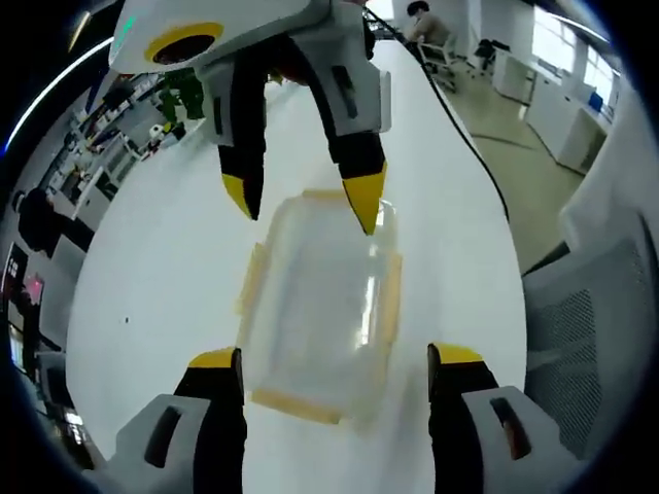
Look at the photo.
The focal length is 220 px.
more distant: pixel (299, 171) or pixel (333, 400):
Pixel (299, 171)
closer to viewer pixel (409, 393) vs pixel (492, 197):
Pixel (409, 393)
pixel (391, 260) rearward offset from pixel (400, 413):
76 millimetres
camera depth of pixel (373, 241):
244 millimetres
